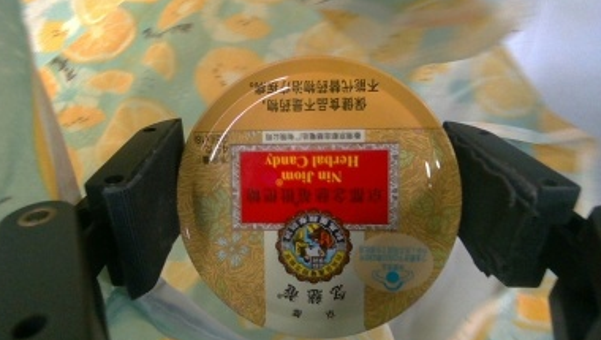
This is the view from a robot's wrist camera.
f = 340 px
3D distance between the surface at (350, 67) and the round gold candy tin at (318, 198)	0.031 m
camera-to-round gold candy tin at (318, 198) distance	0.078 m
the surface at (220, 62) z distance from camera	0.224 m
sensor-to-surface at (424, 184) distance	0.079 m
the surface at (351, 182) depth value	0.078 m
